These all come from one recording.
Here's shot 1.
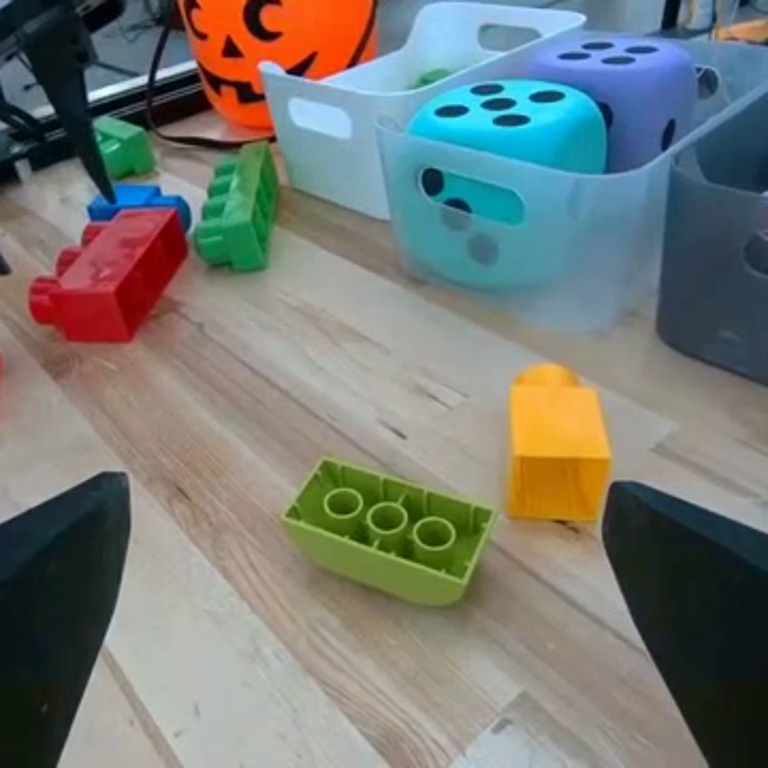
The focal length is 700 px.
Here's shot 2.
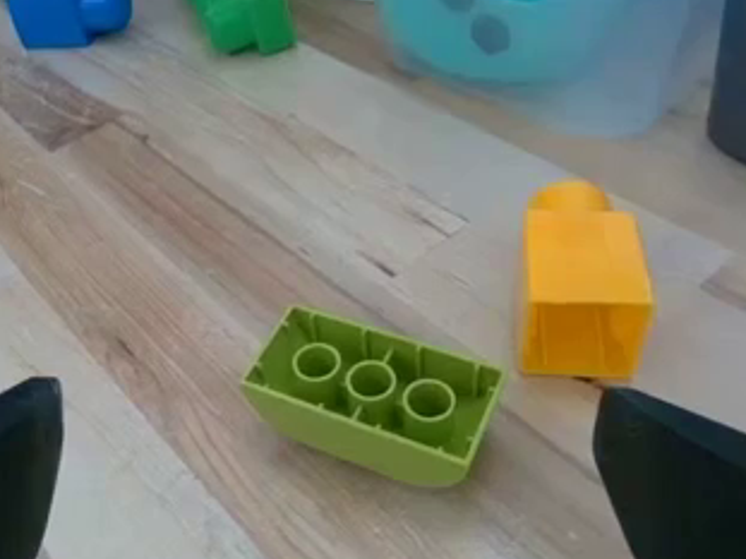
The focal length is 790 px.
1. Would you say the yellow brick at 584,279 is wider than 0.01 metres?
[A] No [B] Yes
B
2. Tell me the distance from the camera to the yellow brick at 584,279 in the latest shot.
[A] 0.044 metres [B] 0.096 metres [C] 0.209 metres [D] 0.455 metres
C
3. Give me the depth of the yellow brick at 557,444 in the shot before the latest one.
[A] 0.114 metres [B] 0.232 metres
B
